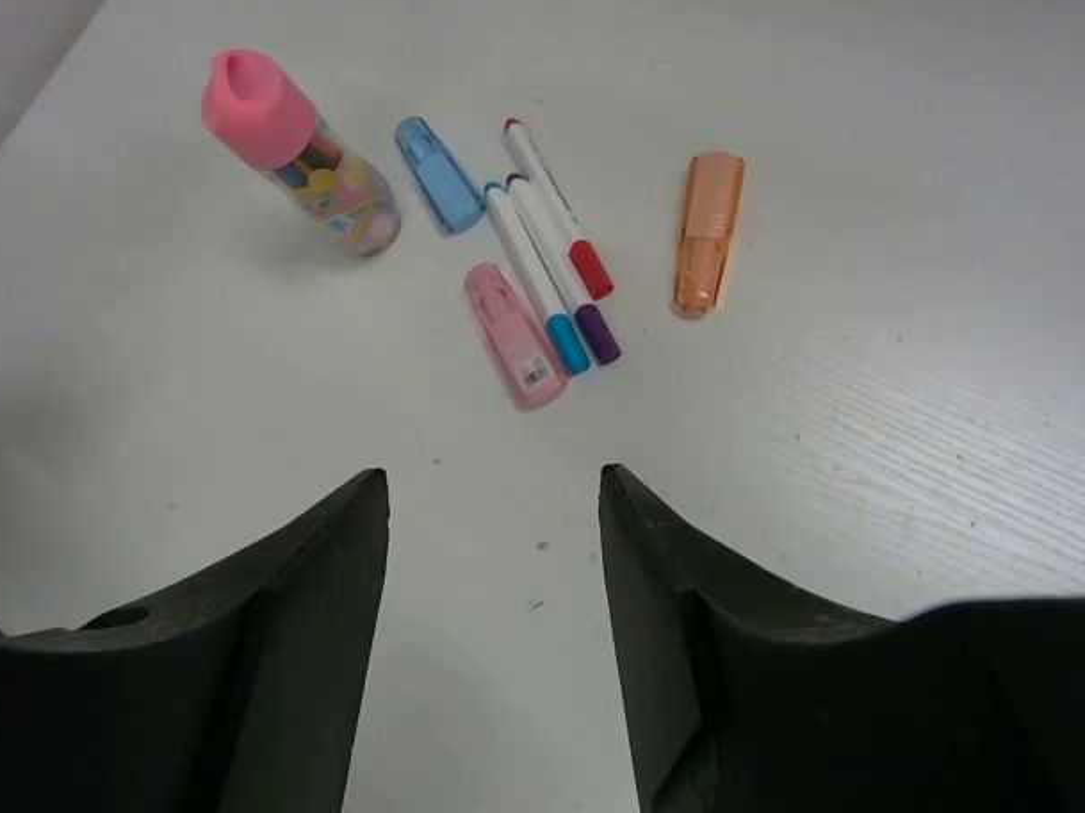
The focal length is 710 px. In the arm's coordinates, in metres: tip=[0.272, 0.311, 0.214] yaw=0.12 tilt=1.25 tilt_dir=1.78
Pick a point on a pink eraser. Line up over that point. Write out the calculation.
Pink eraser: pixel (515, 336)
Where the gripper would land: (627, 575)
Gap right in the image ≈ -0.046 m
Gap up in the image ≈ 0.117 m
Image right, in the arm's axes = (cos(yaw), sin(yaw)) = (cos(0.12), sin(0.12)) = (0.993, 0.120)
Image up, in the arm's axes = (-sin(yaw), cos(yaw)) = (-0.120, 0.993)
Move = gap right × image right + gap up × image up = -0.046 × (0.993, 0.120) + 0.117 × (-0.120, 0.993) = (-0.060, 0.111) m
Target = tip + move = (0.272, 0.311) + (-0.060, 0.111) = (0.212, 0.422) m
Length of the move = √((-0.060)² + 0.111²) = 0.126 m
Lined up before the move (within 0.02 m)? 0.126 ≥ 0.02, so no
